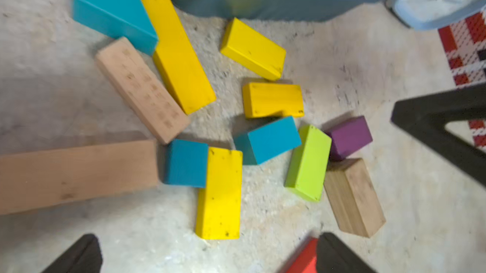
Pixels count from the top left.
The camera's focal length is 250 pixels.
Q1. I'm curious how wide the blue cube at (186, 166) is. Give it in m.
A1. 0.030 m

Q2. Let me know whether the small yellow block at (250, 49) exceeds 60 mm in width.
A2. no

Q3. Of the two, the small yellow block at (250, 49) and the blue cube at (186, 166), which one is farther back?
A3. the small yellow block

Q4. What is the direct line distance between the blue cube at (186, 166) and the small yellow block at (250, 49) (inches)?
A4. 4.4 in

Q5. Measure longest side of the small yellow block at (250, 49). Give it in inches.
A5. 2.5 in

